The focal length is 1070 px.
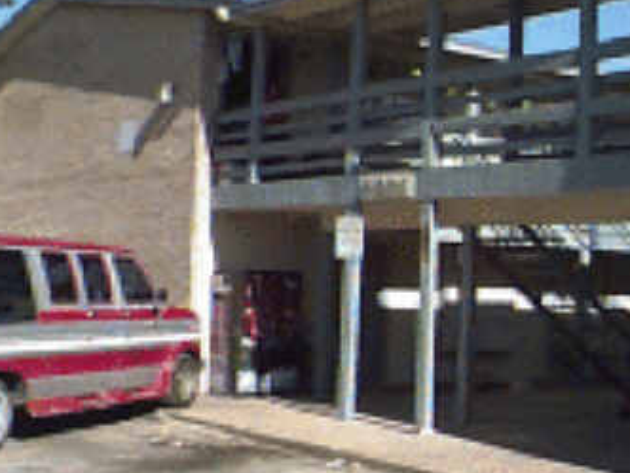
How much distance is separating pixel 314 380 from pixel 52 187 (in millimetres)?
5602

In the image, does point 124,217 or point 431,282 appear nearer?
point 431,282

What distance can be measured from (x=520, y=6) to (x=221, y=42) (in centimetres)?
446

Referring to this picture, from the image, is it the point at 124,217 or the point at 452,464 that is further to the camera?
the point at 124,217

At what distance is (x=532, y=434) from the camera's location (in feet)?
40.7

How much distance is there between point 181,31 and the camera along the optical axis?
50.6ft

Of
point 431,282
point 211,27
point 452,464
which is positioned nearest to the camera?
point 452,464

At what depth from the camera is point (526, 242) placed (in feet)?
54.1

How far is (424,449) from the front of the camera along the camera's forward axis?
11.0m

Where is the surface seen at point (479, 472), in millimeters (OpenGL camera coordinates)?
(1494, -2141, -9738)

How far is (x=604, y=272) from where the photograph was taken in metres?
16.9

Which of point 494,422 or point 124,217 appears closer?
point 494,422

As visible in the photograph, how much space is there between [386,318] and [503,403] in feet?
8.61

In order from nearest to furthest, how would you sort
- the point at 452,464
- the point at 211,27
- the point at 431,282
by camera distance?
1. the point at 452,464
2. the point at 431,282
3. the point at 211,27

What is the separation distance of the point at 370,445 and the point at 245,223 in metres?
5.47

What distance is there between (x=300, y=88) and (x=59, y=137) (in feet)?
13.7

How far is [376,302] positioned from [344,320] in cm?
419

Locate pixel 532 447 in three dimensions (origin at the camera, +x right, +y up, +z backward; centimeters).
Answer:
(232, -225, -1138)

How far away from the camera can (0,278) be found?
11.0 m

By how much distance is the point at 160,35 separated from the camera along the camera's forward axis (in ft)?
51.6

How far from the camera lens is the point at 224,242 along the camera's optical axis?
612 inches

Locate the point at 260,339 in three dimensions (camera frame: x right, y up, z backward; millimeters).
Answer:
(-765, -1461, -15467)

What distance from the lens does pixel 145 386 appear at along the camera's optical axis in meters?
13.0
